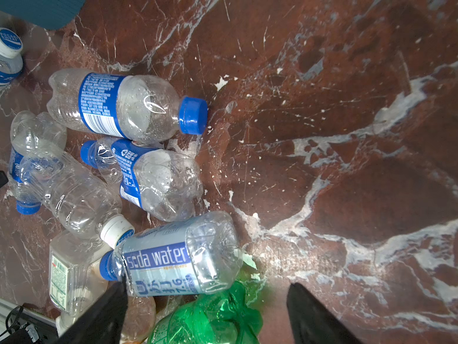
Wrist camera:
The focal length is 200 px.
Suppose a robot drags the white cap at pixel (5,41) a little to the right. Relative to the image, is that toward the centre or away from the centre? Answer in JSON.
Answer:
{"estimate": "toward the centre"}
If y grows downward from the top of the photo, does the green bottle at pixel (214,324) have a smaller y than the white cap at pixel (5,41)? Answer in JSON.
Answer:
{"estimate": "no"}
Would the white cap at pixel (5,41) need a longer hook than the blue-labelled bottle at pixel (136,108) to pull it in to the camera? Answer in JSON.
Answer:
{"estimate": "yes"}
Someone sees this photo reflected in a mirror. Which half, left or right, should they look at to find the blue-labelled bottle at pixel (136,108)? Answer in JSON.
Answer:
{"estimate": "right"}
Compared with the blue-labelled bottle at pixel (136,108), does the white cap at pixel (5,41) need the focus ring turned more toward infinity? Answer in JSON.
Answer:
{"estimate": "yes"}
If the white cap at pixel (5,41) and the blue-labelled bottle at pixel (136,108) traded places, would the blue-labelled bottle at pixel (136,108) end up to the left or right of the white cap at pixel (5,41)? Answer in JSON.
Answer:
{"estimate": "left"}
